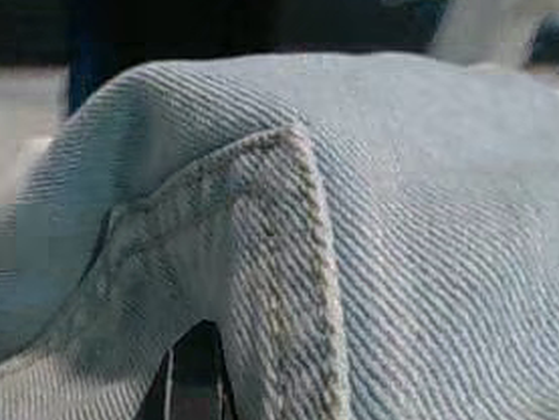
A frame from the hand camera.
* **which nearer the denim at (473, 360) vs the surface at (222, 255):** denim at (473, 360)
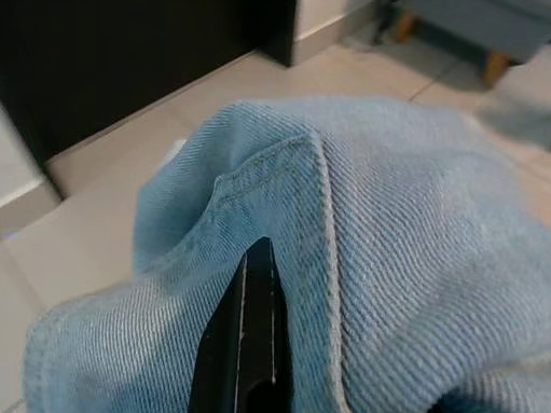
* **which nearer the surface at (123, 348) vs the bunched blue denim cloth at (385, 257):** bunched blue denim cloth at (385, 257)
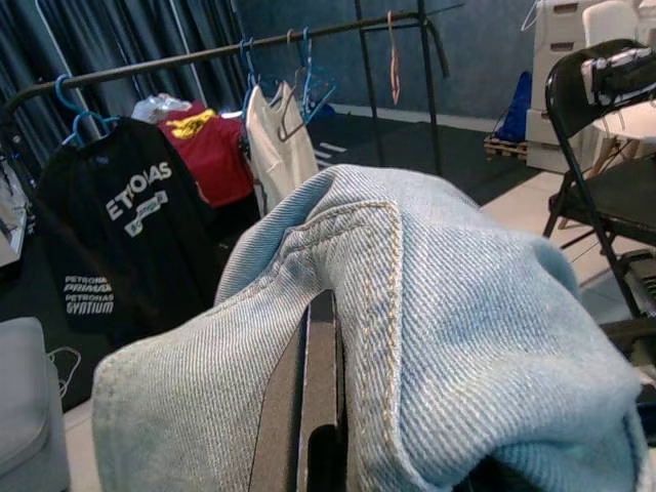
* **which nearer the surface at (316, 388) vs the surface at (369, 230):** surface at (316, 388)
